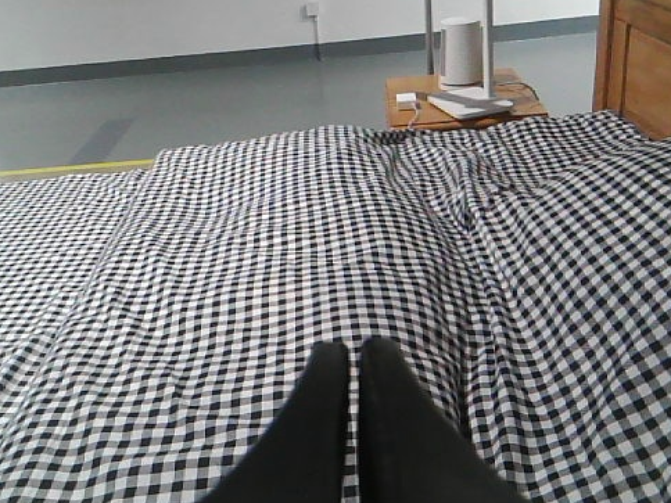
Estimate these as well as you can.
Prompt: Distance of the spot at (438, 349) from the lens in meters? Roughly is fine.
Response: 0.8 m

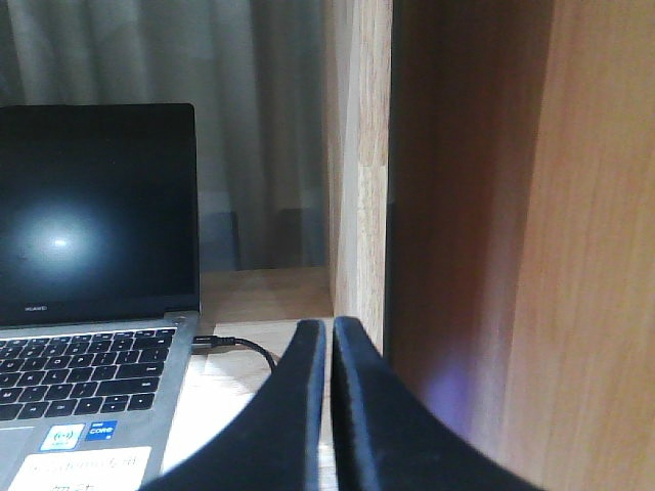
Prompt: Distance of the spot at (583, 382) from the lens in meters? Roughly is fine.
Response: 0.3 m

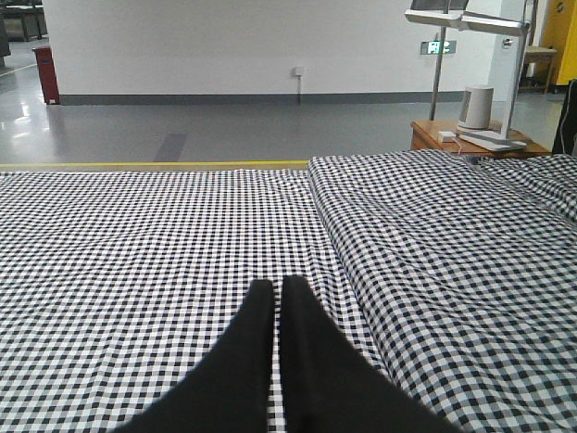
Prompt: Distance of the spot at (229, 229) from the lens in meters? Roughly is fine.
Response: 1.1 m

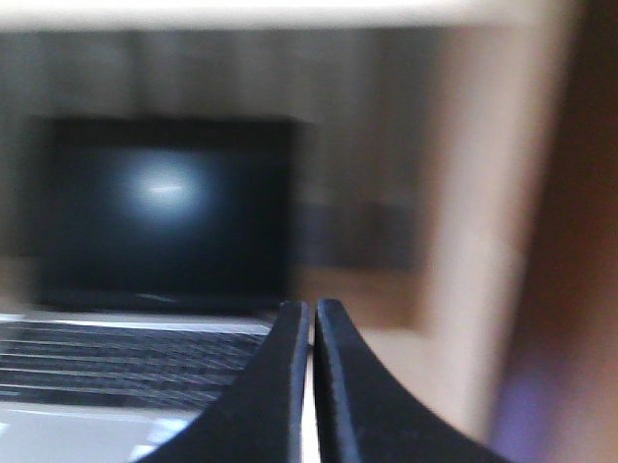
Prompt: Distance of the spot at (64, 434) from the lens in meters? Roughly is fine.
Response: 0.4 m

